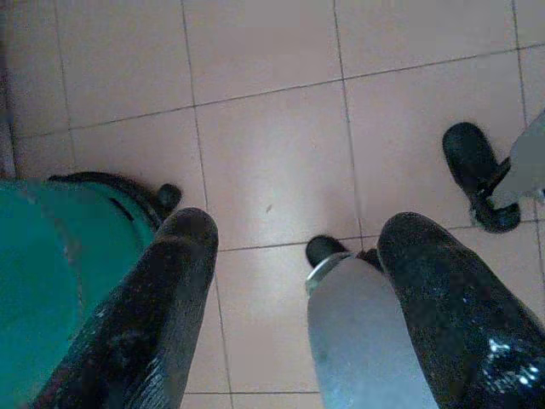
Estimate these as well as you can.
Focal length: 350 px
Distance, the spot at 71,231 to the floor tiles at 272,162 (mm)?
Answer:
approx 359 millimeters
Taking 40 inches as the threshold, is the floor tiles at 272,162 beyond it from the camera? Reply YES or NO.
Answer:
NO
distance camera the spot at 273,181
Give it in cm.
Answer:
It's about 64.9 centimeters away.
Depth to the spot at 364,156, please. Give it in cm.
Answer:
It's 62.8 centimeters away.
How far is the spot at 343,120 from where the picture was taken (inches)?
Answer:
Its depth is about 24.6 inches.
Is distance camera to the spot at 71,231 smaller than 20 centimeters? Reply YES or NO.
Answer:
NO
